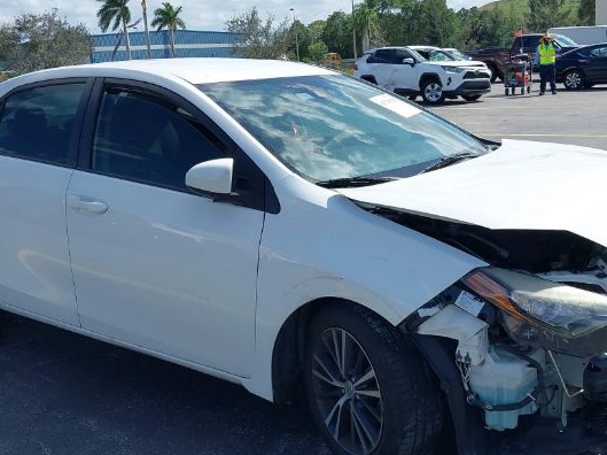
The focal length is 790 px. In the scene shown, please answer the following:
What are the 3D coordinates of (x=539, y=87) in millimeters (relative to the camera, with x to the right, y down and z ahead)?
(7794, -4598, 25851)

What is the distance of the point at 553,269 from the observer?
320 cm

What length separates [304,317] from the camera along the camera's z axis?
341 centimetres

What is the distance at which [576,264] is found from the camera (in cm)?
327

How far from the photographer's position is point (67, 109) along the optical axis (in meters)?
4.50

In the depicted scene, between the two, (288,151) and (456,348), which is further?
(288,151)

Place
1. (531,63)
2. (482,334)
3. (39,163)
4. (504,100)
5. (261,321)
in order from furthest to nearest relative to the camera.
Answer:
1. (531,63)
2. (504,100)
3. (39,163)
4. (261,321)
5. (482,334)

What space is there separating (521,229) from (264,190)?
1140 millimetres

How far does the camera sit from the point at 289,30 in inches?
2584

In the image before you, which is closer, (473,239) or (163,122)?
(473,239)

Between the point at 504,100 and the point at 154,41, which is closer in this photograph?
the point at 504,100

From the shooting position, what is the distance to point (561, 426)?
2934 millimetres

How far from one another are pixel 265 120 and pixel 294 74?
764 millimetres

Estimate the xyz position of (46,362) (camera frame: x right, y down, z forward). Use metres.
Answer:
(-1.58, 0.83, 4.93)

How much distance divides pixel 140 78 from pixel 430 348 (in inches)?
84.0

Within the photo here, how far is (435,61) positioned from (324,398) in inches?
844

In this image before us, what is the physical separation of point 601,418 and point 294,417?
156cm

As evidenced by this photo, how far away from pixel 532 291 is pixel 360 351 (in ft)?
2.41

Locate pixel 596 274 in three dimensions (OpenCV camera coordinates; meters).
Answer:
(1.20, 0.19, 3.19)

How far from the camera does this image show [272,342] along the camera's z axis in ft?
11.2

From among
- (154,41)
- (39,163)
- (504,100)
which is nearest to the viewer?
(39,163)

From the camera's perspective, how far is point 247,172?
3525 mm

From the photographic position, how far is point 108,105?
4267 millimetres
